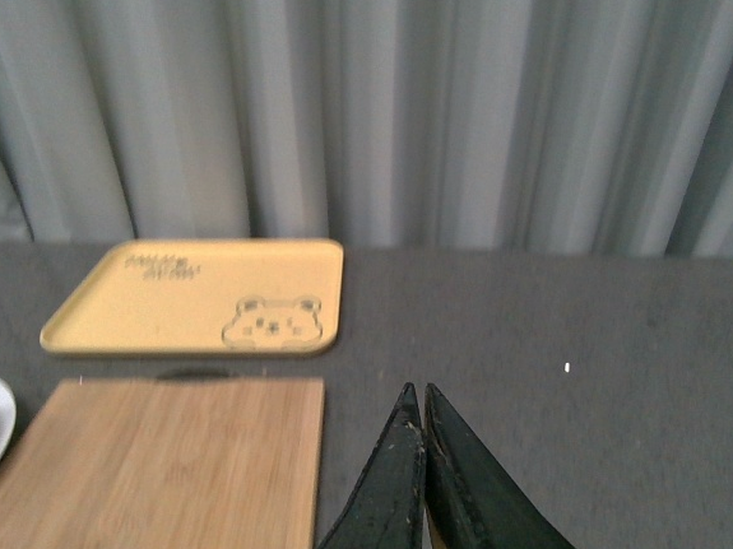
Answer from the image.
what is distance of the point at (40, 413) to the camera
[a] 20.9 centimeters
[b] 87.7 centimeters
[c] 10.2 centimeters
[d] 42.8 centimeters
d
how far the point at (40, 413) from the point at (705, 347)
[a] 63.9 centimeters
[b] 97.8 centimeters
a
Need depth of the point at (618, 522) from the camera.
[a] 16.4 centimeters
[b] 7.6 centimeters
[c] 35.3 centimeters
c
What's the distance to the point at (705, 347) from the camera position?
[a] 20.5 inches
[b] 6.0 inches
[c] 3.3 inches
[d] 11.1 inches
a
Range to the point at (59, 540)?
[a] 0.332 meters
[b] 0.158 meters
a
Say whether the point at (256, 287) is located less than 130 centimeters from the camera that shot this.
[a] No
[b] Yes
b
